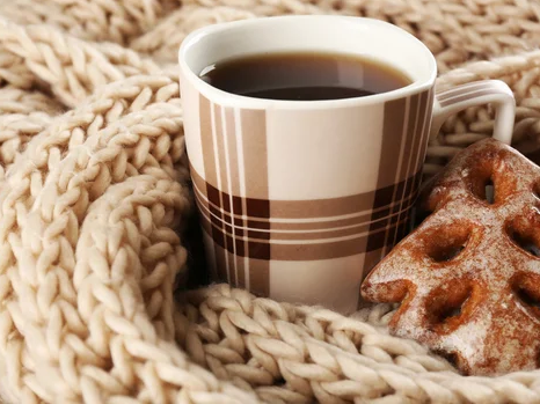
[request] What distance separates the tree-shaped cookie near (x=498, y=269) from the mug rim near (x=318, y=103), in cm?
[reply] 8.1
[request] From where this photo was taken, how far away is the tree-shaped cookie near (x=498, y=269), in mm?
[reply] 377
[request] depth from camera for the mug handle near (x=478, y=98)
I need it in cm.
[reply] 41.2
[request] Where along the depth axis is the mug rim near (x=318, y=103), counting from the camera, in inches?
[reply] 14.2
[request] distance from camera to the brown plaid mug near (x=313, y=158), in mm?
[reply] 370
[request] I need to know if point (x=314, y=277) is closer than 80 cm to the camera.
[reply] Yes
